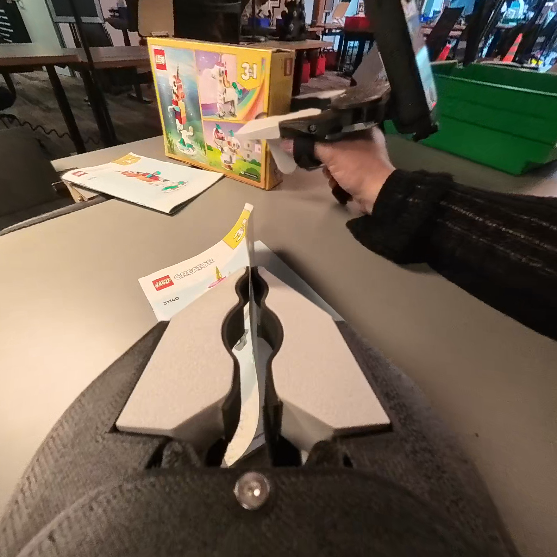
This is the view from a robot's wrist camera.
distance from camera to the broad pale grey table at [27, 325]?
about 19.5 cm

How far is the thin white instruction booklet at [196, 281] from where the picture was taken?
about 24.7 cm

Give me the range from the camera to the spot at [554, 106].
about 41.3 cm

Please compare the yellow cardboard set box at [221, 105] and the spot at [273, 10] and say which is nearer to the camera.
the yellow cardboard set box at [221, 105]

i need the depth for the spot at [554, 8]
about 484.5 cm

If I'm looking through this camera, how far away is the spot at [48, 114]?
about 316.2 cm

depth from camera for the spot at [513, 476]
about 15.6 cm

